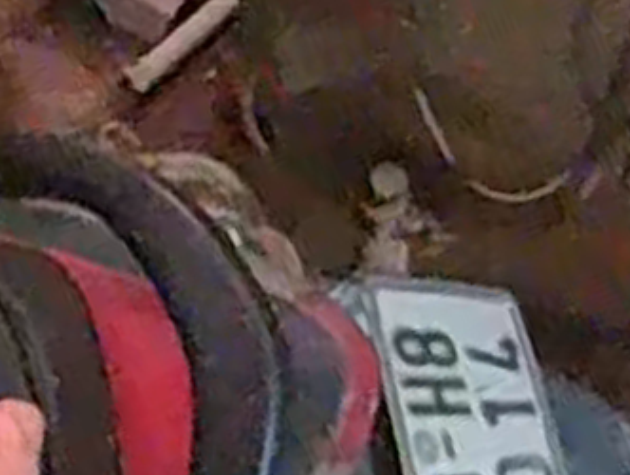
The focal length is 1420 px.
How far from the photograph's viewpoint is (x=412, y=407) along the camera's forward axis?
2.457 ft

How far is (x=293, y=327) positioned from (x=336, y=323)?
0.017m

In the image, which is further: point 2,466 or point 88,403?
point 88,403

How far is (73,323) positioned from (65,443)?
0.153ft

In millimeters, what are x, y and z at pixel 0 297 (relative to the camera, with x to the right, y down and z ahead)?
(-121, 23, 561)

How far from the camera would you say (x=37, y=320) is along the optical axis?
0.561 metres

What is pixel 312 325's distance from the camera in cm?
56.8

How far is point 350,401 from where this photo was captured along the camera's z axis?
55.8 centimetres

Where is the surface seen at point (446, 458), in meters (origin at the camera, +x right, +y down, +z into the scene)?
(0.070, 0.117, 0.752)

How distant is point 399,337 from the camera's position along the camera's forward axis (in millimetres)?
766

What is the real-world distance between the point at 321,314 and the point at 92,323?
0.293 ft

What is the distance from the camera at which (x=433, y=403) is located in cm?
76.3

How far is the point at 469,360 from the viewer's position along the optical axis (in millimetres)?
800

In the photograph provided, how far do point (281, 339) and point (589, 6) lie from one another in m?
0.289

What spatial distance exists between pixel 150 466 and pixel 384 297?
25.6cm

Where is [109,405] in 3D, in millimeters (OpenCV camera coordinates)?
(-78, 64, 554)

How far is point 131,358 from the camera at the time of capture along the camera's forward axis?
0.560 meters

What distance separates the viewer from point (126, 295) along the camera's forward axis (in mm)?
568

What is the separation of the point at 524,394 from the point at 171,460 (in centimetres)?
33.5
